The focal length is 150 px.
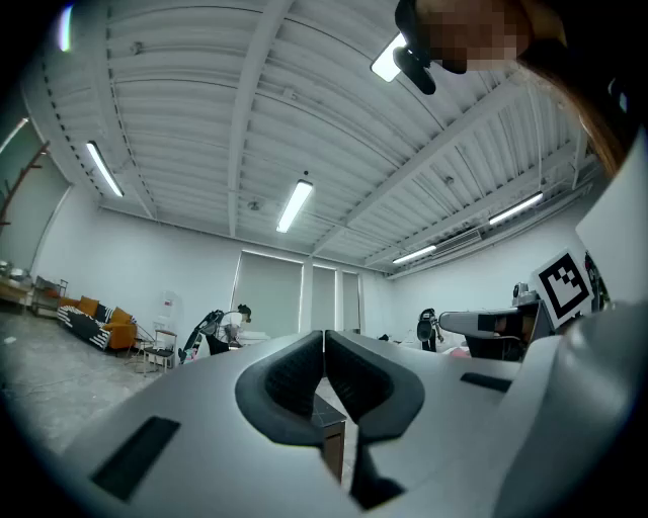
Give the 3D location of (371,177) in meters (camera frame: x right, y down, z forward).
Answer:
(0.749, -1.309, 2.232)

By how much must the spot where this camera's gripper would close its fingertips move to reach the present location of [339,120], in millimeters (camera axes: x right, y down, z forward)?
(173, -1695, 1336)

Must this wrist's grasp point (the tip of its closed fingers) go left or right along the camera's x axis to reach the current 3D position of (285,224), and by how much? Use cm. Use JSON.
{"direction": "left", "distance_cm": 71.7}

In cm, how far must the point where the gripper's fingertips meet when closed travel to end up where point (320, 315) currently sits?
452.9

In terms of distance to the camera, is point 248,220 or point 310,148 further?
point 248,220

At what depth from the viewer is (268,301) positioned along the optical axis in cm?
384.0

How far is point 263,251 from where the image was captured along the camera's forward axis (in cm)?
417.0

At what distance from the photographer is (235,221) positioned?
3.034 meters

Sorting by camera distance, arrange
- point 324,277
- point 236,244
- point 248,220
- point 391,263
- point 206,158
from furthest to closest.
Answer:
point 391,263 → point 324,277 → point 236,244 → point 248,220 → point 206,158

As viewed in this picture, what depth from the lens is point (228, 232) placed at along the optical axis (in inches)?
137.79

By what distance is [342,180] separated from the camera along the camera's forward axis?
7.590 ft

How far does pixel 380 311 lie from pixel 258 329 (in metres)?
4.128

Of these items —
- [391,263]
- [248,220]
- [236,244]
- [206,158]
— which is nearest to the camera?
[206,158]

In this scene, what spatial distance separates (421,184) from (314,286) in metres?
3.728

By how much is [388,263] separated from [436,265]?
1713mm

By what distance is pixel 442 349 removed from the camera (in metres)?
3.198

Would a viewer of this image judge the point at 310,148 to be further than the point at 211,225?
No

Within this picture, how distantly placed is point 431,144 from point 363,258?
406.6 centimetres

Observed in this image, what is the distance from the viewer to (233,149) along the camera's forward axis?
1503 mm

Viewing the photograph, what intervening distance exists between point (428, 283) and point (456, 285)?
93.8 centimetres

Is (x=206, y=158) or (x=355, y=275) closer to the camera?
(x=206, y=158)

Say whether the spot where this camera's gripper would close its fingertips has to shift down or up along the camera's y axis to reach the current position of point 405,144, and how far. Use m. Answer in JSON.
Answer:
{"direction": "up", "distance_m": 1.606}

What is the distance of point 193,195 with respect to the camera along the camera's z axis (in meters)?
2.403

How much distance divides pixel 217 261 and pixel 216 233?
0.720 meters

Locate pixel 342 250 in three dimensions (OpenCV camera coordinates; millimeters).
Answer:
(566, -260, 4679)

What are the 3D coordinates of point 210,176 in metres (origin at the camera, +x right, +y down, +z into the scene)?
(-1.940, -1.401, 2.054)

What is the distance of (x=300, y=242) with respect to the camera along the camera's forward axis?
429.2cm
